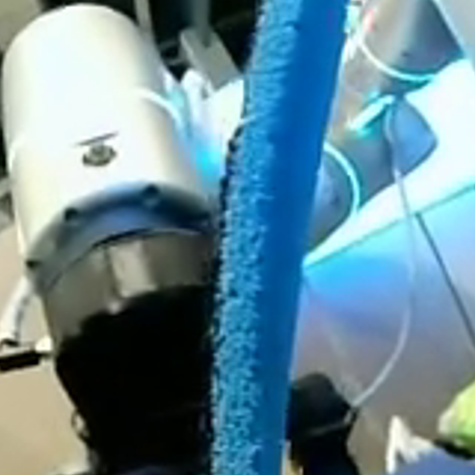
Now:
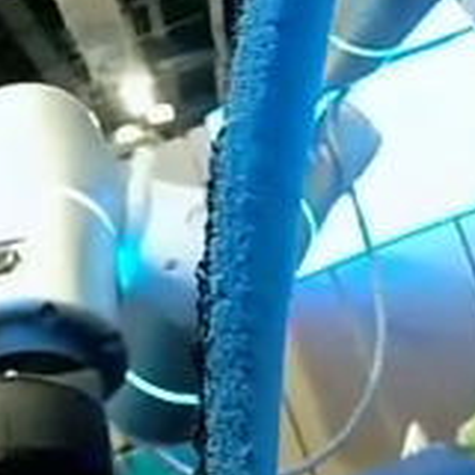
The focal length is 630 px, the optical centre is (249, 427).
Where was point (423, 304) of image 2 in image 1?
[391, 298]
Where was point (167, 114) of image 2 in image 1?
hidden
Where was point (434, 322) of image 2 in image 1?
[404, 314]
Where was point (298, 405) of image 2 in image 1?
hidden
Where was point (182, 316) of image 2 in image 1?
hidden
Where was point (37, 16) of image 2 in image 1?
out of view
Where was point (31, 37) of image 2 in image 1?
out of view
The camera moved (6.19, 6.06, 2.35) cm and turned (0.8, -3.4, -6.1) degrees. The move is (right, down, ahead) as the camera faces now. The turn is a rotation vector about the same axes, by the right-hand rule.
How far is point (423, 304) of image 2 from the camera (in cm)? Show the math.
In image 1: (391, 298)
Lens distortion: too large to triangulate
Depth: about 207.3 cm
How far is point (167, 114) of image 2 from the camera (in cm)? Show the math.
In image 1: hidden, so can't triangulate
Depth: about 675.1 cm
